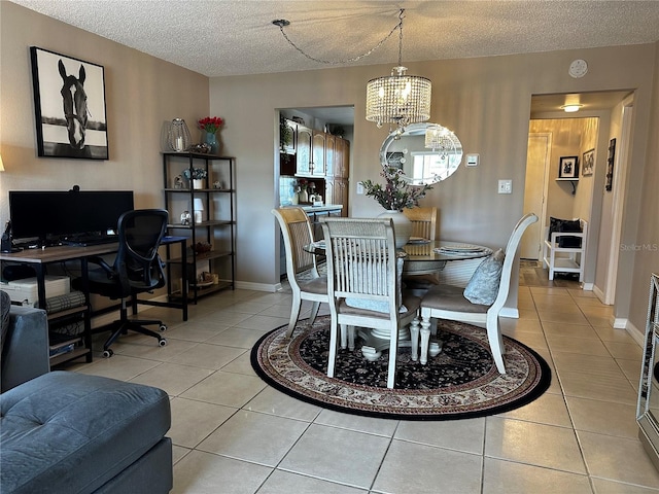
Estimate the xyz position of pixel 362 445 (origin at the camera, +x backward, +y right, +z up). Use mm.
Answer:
(-2035, 153, -908)

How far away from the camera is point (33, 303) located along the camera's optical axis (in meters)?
2.71

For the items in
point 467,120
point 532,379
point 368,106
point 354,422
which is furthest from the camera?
point 467,120

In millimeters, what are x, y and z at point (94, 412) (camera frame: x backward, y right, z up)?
(-1393, -738, -518)

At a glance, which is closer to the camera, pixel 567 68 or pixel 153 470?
pixel 153 470

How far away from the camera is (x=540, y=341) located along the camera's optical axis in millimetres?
3457

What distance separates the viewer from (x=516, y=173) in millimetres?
4000

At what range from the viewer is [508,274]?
2631 millimetres

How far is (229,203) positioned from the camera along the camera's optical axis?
499 cm

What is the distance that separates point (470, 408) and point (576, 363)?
44.4 inches

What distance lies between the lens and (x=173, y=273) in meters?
4.64

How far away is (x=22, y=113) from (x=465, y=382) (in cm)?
337

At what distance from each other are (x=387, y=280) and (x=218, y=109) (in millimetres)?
3371

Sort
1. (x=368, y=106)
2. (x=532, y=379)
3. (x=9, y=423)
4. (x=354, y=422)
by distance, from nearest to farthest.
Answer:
(x=9, y=423)
(x=354, y=422)
(x=532, y=379)
(x=368, y=106)

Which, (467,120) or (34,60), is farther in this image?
(467,120)

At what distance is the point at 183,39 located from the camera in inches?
142

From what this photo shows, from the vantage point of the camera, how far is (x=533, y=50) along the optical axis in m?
3.79

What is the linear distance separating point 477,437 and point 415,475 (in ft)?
1.46

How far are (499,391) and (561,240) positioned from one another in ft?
12.9

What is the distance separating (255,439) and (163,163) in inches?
121

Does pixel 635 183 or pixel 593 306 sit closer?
pixel 635 183

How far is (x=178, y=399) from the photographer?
8.00 feet

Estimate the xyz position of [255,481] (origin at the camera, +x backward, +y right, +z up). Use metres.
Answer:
(-1.77, -0.29, -0.93)
